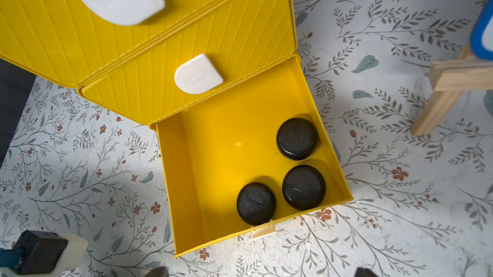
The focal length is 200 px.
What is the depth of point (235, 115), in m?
0.288
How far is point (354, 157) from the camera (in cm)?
23.5
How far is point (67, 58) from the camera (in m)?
0.137
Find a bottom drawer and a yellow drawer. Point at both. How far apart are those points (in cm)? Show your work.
Bottom drawer: pixel (219, 151), depth ~ 28.4 cm
Yellow drawer: pixel (245, 36), depth ~ 16.2 cm
Offset in the image plane ~ 9.2 cm
Depth offset = 28.4 - 16.2 = 12.2 cm
Total distance = sqrt(offset in the image plane**2 + depth offset**2) = sqrt(9.2**2 + 12.2**2) = 15.3 cm
